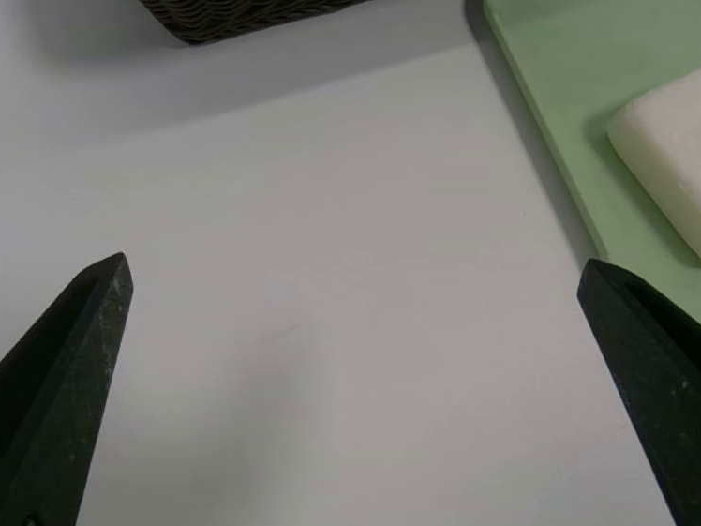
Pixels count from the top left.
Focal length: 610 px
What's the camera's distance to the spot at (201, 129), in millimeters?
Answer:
approximately 327 millimeters
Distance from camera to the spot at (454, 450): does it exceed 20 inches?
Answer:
no
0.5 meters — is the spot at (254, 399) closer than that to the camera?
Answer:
yes
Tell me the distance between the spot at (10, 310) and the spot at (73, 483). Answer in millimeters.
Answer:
approximately 240 millimeters
